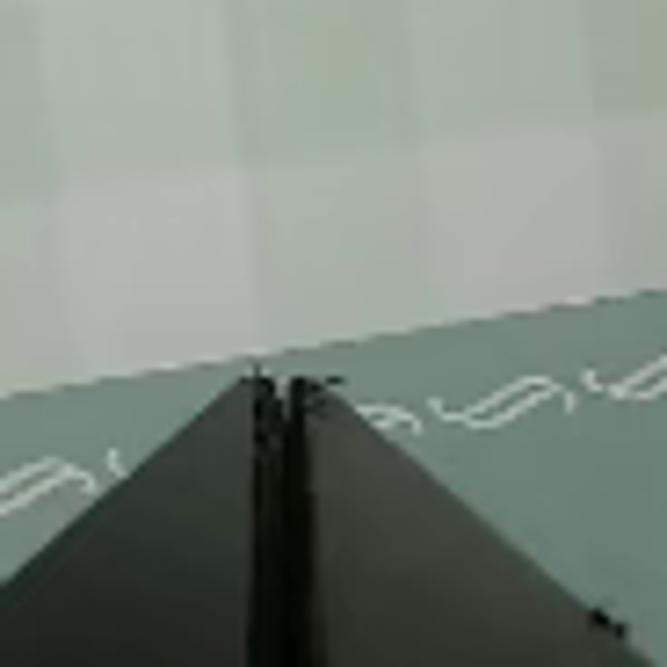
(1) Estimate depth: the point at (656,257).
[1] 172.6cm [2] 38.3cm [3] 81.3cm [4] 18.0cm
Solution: 2
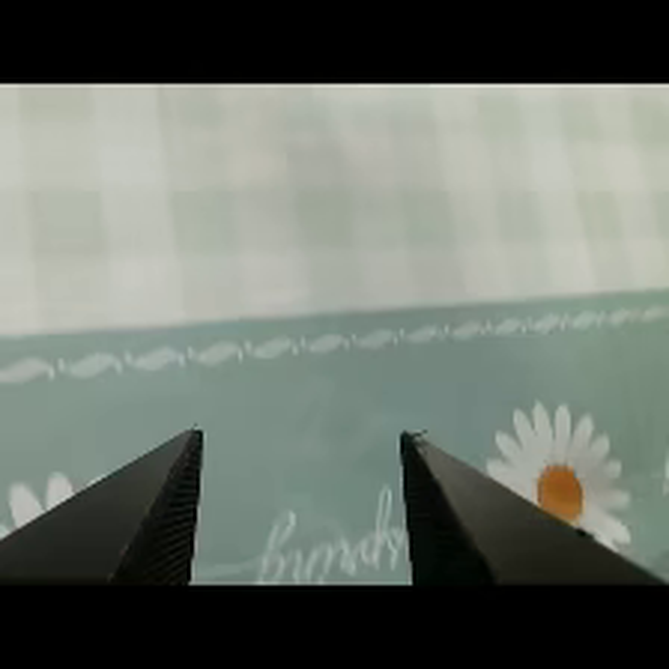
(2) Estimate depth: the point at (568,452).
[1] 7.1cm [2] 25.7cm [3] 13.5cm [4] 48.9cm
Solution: 4
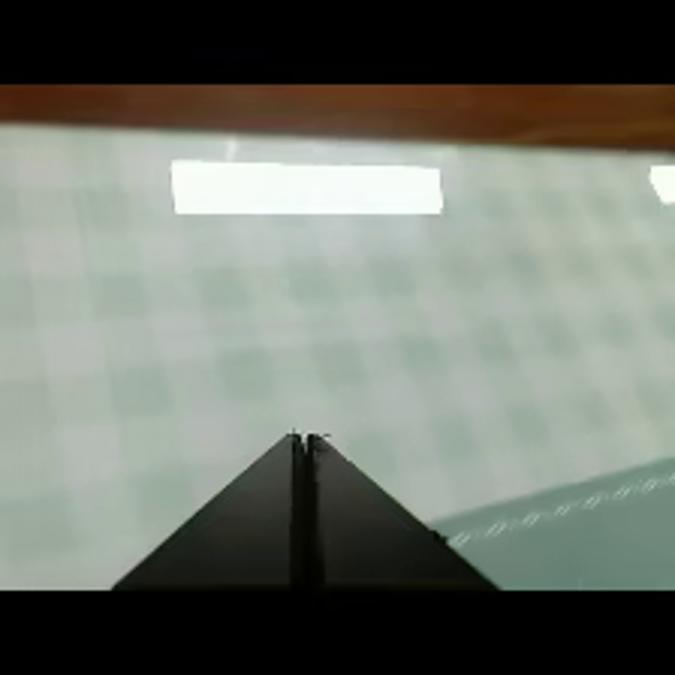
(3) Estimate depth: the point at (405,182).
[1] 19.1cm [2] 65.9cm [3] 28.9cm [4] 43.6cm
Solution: 2
